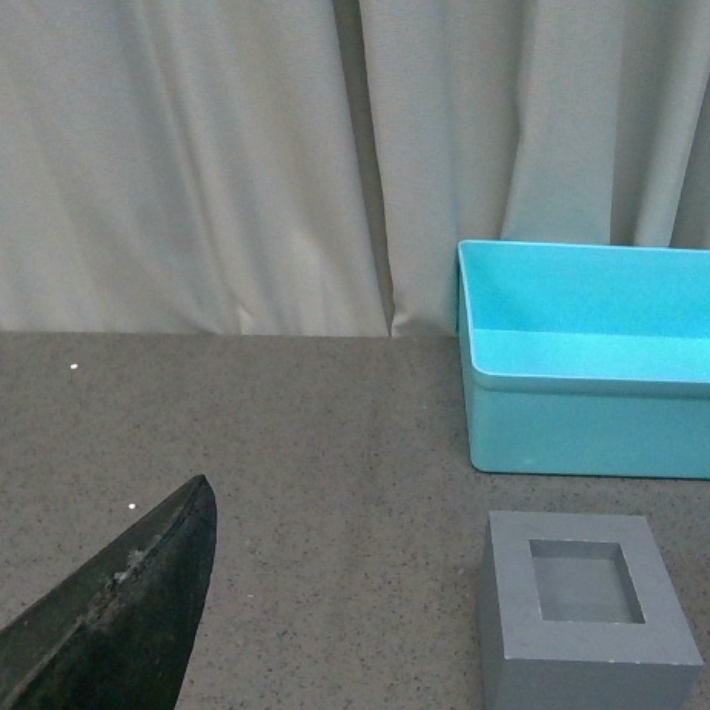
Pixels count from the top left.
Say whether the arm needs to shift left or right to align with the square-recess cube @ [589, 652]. right
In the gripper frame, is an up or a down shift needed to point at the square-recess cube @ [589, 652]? down
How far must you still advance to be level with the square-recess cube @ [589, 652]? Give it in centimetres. 10.0 cm
